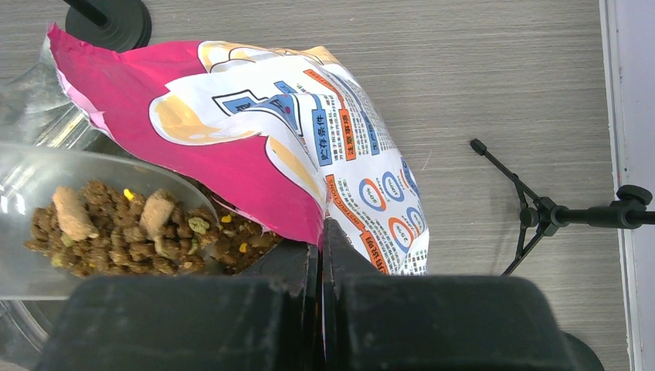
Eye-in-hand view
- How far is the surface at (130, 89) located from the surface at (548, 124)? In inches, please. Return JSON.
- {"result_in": 18.7}
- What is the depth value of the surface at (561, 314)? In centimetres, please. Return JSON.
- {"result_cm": 41.5}
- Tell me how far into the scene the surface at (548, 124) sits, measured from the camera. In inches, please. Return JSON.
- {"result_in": 17.0}
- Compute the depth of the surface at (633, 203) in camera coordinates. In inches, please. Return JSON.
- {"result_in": 10.6}
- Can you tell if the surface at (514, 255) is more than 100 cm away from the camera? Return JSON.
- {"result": false}
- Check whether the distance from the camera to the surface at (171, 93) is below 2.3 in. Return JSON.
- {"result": false}
